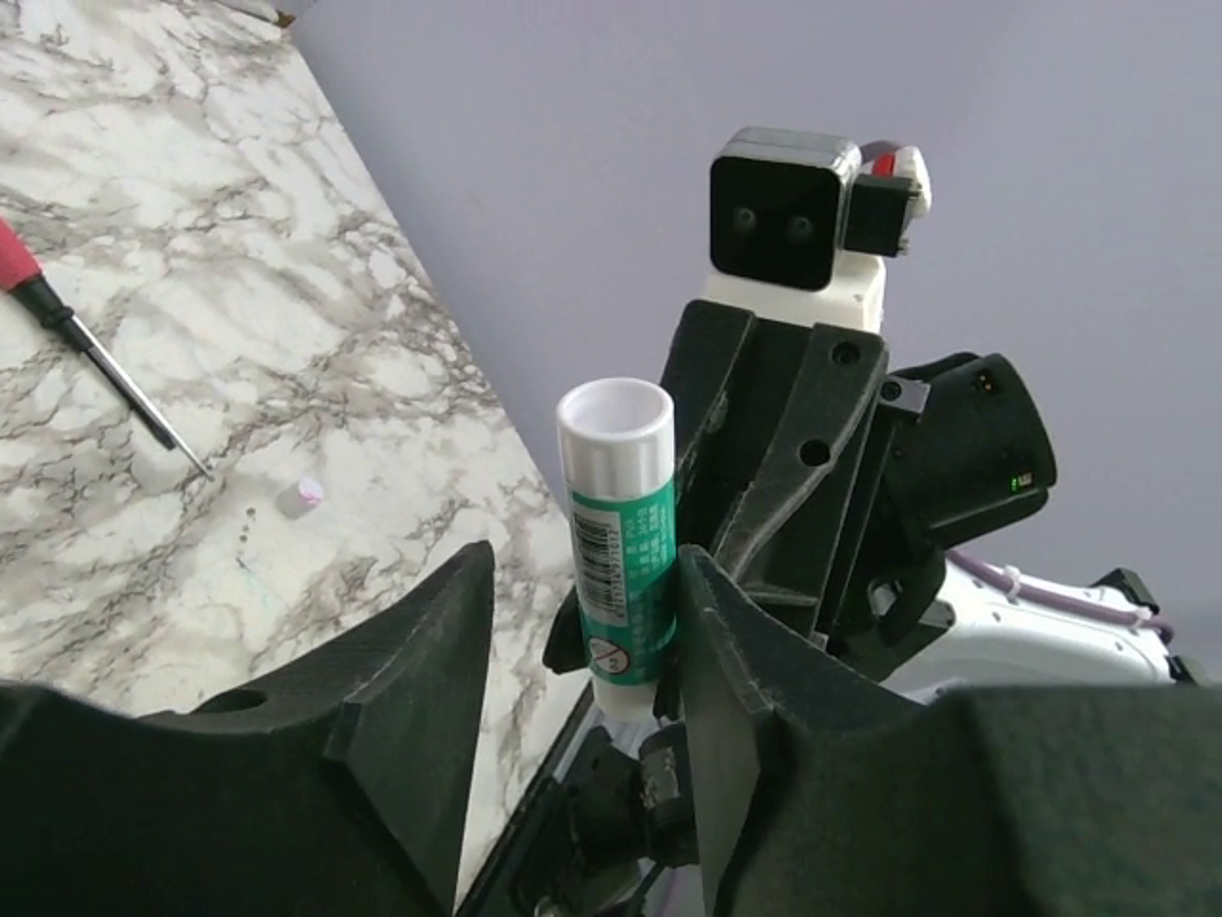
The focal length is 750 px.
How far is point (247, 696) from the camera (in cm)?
7.6
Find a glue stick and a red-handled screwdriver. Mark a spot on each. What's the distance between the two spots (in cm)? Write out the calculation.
Glue stick: pixel (617, 421), depth ≈ 12.2 cm
Red-handled screwdriver: pixel (23, 281), depth ≈ 37.8 cm
Offset across the image ≈ 31.6 cm
Depth offset = 37.8 - 12.2 = 25.6 cm
Distance = sqrt(offset across the image^2 + depth offset^2) = sqrt(31.6^2 + 25.6^2) = 40.7 cm
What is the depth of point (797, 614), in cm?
20.6
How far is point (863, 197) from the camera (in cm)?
21.8
